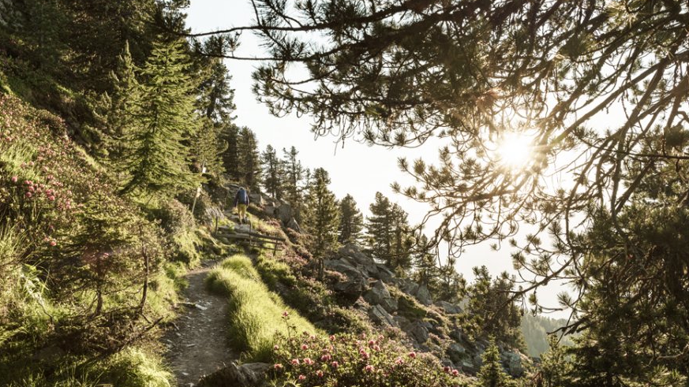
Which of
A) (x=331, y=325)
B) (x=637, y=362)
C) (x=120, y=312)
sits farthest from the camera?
(x=331, y=325)

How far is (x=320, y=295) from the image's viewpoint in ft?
62.5

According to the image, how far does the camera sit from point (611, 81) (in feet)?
15.0

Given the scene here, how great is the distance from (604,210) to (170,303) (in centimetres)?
950

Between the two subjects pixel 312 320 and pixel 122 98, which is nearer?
pixel 122 98

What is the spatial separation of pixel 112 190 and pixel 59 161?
144 centimetres

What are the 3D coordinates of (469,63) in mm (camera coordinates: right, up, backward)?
(1022, 1069, -3191)

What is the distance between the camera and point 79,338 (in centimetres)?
496

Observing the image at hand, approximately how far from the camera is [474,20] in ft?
10.9

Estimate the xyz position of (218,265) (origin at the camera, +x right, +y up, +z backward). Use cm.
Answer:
(-493, -280, -1518)

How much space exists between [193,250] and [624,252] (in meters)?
15.4

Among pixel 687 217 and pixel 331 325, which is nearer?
pixel 687 217

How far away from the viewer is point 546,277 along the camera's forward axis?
4.65 meters

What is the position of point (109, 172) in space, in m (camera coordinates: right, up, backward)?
(-7.53, 0.68, -12.44)

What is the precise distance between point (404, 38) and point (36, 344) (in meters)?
5.58

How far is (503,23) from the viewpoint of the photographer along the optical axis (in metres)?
3.53

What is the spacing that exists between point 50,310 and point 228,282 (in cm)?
673

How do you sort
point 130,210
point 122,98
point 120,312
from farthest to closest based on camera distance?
1. point 122,98
2. point 130,210
3. point 120,312

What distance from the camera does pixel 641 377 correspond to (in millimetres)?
4601

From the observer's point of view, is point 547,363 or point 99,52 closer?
point 547,363

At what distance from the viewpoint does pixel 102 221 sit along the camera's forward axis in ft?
19.4

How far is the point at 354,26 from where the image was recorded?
337 centimetres

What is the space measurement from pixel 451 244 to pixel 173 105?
10020 mm
